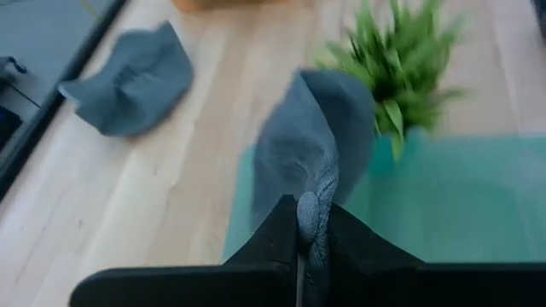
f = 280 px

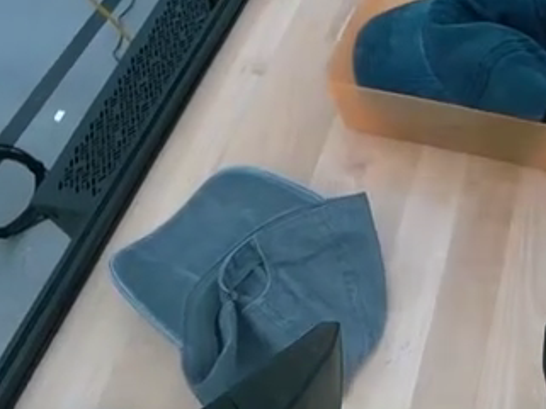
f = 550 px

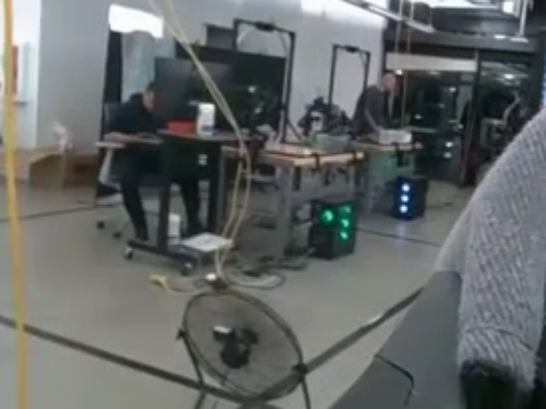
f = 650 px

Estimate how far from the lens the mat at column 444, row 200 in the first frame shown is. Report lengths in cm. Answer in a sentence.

Relative to the camera, the mat at column 444, row 200 in the first frame shown sits at a depth of 26.2 centimetres.

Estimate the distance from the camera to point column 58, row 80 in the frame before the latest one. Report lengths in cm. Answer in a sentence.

The distance from the camera to point column 58, row 80 in the frame before the latest one is 202.3 centimetres.

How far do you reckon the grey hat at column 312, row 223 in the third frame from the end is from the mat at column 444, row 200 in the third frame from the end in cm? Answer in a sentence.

The estimated distance from the mat at column 444, row 200 in the third frame from the end to the grey hat at column 312, row 223 in the third frame from the end is 23.4 centimetres.

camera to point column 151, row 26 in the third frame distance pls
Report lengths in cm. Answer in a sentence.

The distance between the lens and point column 151, row 26 in the third frame is 688.1 centimetres.

